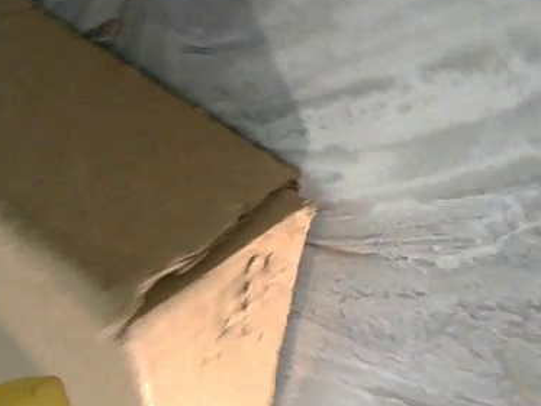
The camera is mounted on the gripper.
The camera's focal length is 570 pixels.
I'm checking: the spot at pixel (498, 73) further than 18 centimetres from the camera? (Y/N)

N

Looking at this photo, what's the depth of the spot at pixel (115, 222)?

11.2 centimetres

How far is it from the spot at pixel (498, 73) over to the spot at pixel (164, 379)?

9.4 centimetres

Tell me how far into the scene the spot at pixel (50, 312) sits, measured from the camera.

12.9 centimetres

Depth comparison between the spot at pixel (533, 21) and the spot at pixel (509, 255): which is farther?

the spot at pixel (509, 255)

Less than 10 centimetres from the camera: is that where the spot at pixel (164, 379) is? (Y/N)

N

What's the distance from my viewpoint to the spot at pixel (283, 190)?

12.7 centimetres

